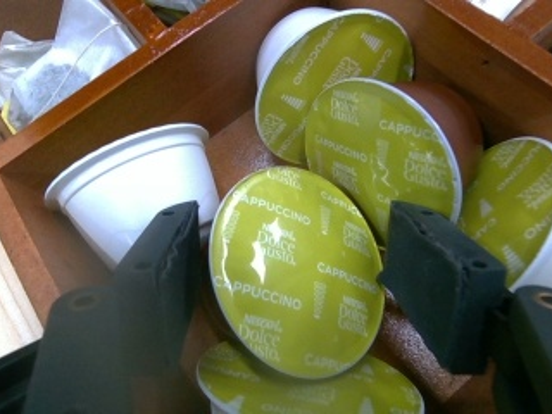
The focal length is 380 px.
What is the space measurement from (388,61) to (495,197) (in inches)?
2.01

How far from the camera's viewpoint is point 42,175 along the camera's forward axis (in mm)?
107

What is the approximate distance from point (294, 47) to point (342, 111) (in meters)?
0.022

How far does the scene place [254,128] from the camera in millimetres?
149

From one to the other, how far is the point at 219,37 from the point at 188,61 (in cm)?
1.2

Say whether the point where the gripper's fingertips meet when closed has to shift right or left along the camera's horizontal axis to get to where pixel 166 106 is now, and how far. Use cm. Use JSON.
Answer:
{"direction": "left", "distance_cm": 4.0}

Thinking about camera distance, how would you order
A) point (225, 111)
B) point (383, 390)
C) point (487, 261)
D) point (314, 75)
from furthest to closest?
point (225, 111), point (314, 75), point (383, 390), point (487, 261)

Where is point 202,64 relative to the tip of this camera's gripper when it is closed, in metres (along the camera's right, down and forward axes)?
(-0.028, -0.052, 0.006)

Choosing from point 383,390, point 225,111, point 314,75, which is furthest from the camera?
point 225,111

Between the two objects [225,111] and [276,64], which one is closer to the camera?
[276,64]

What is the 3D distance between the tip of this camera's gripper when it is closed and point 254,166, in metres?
0.040

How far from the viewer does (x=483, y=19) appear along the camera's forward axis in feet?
0.321

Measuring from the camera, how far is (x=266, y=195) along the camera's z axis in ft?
0.319

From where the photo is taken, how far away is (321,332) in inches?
3.55

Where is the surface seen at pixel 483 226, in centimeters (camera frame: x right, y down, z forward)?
(5.1, 0.5, 9.4)

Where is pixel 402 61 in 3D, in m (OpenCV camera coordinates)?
(0.039, -0.045, 0.118)

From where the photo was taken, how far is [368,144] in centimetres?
10.3

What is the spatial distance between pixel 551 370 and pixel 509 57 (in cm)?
7.6

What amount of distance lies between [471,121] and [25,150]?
12.1 centimetres

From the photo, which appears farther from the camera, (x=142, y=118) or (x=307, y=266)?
(x=142, y=118)

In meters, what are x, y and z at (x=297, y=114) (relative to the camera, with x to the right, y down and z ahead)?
(0.007, -0.029, 0.119)

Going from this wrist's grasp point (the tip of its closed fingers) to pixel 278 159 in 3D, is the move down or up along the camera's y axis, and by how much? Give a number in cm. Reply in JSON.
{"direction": "up", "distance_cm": 2.5}

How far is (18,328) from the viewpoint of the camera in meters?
0.134

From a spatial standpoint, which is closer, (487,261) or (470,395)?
(487,261)

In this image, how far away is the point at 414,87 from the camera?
101 mm

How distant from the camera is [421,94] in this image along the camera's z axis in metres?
0.098

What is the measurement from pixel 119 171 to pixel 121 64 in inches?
1.31
